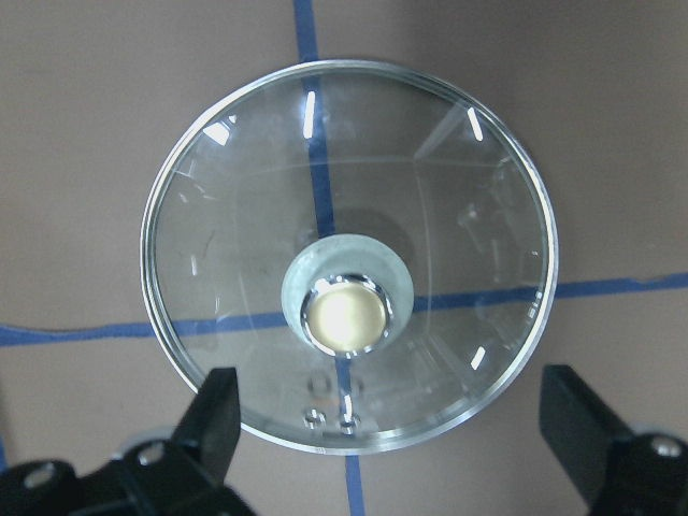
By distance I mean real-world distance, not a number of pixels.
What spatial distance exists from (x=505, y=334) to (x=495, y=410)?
0.066 meters

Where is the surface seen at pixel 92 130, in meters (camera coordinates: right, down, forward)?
(-0.147, -0.071, 0.284)

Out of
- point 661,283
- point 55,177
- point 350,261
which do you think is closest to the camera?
point 350,261

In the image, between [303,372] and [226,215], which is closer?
[226,215]

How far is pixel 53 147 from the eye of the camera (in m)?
0.285

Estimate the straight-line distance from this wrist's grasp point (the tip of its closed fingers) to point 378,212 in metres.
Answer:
0.148

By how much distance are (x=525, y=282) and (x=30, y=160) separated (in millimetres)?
295

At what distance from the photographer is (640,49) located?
0.910ft

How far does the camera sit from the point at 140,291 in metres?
0.308

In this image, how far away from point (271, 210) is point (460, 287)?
4.77 inches

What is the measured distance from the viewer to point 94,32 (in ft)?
0.887

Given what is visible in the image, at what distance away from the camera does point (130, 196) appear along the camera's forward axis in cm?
29.3

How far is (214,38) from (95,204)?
11.8 centimetres

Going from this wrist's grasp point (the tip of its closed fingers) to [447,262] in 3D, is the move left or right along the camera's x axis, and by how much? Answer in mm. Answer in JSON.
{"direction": "right", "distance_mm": 45}

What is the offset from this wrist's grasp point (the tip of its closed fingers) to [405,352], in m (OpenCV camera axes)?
(0.021, 0.020, 0.148)

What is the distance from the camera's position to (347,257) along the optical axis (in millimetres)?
261

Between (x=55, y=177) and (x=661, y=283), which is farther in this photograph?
(x=661, y=283)

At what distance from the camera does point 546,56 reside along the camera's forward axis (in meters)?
0.279

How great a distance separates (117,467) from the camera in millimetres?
96

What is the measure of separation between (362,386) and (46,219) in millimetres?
213

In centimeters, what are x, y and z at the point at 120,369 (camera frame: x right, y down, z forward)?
(-14.7, 7.2, 31.8)

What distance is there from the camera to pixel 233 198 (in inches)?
11.40

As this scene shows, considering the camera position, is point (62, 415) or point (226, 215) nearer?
point (226, 215)

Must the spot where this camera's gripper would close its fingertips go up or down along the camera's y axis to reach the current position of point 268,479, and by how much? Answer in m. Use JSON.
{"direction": "down", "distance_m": 0.120}

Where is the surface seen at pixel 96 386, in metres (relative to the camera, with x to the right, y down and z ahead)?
(-0.164, 0.083, 0.321)

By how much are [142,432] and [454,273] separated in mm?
226

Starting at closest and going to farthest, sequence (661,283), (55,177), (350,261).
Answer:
(350,261)
(55,177)
(661,283)
